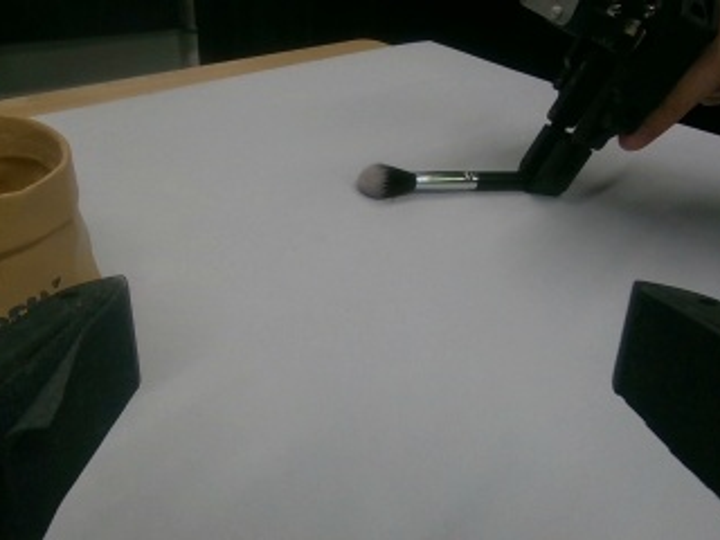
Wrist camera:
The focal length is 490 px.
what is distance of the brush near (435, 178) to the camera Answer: About 0.319 m.
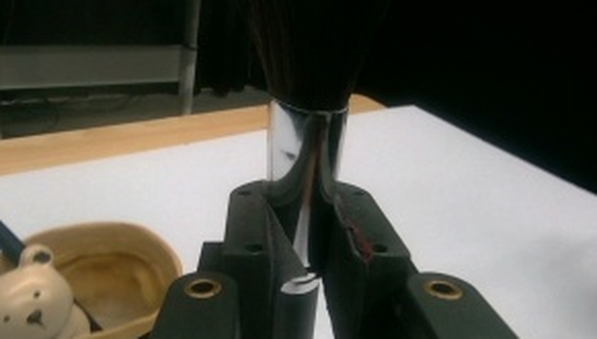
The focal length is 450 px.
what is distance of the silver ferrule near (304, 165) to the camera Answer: About 0.087 m.
